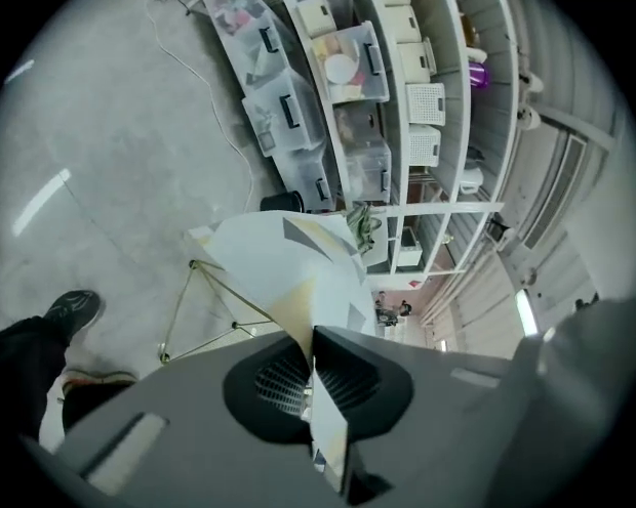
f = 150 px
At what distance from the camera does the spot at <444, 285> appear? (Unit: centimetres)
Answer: 297.7 cm
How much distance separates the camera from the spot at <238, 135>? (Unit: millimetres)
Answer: 795 mm
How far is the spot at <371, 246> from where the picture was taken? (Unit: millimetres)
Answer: 1263 mm
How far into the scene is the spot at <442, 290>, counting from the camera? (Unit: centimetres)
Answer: 306.1 cm
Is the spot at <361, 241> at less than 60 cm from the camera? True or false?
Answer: False
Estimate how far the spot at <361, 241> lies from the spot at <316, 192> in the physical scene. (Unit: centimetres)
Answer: 52.2 cm
